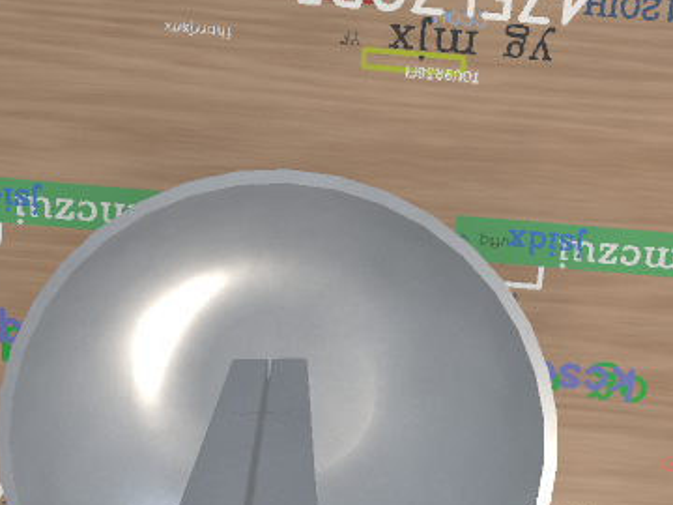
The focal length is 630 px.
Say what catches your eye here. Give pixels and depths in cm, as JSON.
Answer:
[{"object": "bowl", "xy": [281, 285], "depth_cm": 17.6}]

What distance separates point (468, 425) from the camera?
17.1 cm

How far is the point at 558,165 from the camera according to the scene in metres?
0.176

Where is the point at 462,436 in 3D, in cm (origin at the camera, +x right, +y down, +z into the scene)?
(3.4, 4.9, 17.2)

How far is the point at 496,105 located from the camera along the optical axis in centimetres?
17.3

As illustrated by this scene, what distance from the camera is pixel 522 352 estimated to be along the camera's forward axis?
14.6 centimetres

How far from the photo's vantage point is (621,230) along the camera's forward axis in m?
0.179

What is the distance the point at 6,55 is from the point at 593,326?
0.594 ft

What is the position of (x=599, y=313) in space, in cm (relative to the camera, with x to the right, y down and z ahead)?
(7.5, 1.7, 18.2)

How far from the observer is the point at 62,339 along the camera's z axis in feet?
0.507

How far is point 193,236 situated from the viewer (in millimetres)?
160

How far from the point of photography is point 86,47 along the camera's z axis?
6.68 inches
